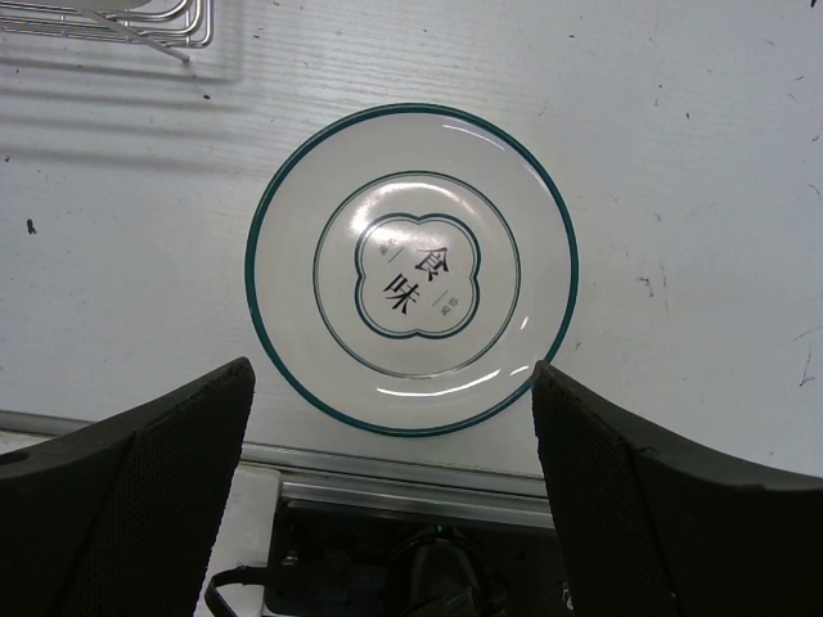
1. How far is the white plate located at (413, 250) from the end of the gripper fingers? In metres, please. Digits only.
0.143
